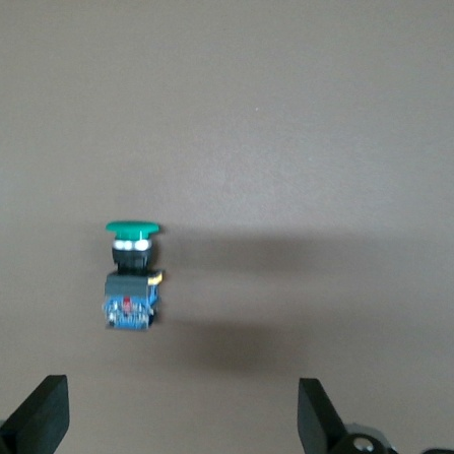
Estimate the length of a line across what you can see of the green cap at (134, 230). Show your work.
Real span ≈ 3.7 cm
Opposite edges: (107, 230), (158, 230)
Span in pixels = 158 − 107 = 51 px
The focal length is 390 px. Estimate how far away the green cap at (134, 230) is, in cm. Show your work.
Depth = focal length × real span ÷ span in pixels = 390 × 3.7 ÷ 51 = 28.3 cm
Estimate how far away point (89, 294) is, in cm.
31.9
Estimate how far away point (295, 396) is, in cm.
30.3
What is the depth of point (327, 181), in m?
0.29
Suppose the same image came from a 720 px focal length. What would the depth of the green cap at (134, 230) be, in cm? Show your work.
Depth = focal length × real span ÷ span in pixels = 720 × 3.7 ÷ 51 = 52.2 cm
